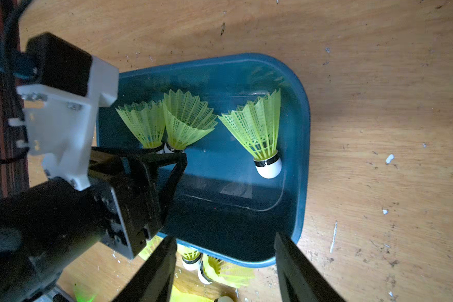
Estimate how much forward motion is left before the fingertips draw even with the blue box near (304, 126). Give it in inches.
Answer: 2.0 inches
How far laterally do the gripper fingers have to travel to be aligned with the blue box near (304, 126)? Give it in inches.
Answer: right: 2.3 inches
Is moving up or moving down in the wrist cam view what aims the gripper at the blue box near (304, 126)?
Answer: up
